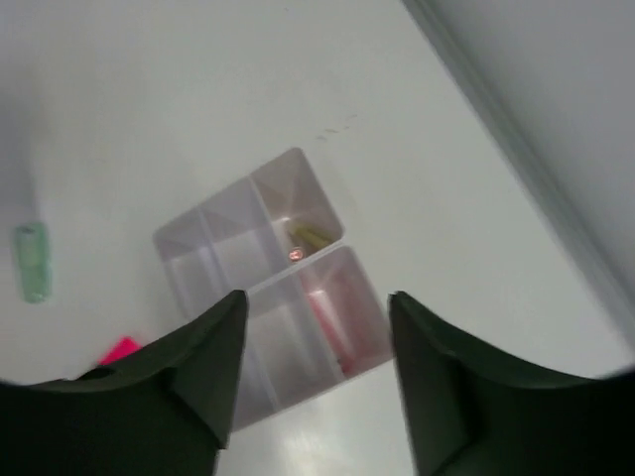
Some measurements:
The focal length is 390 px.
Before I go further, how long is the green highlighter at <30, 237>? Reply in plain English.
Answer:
Probably 8.2 cm.
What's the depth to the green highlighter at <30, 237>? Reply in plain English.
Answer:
The depth is 39.1 cm.
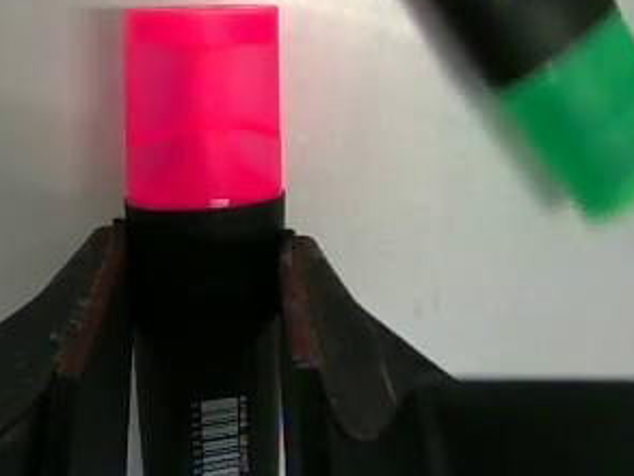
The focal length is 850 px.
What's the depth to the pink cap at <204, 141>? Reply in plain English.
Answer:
The depth is 13.1 cm.
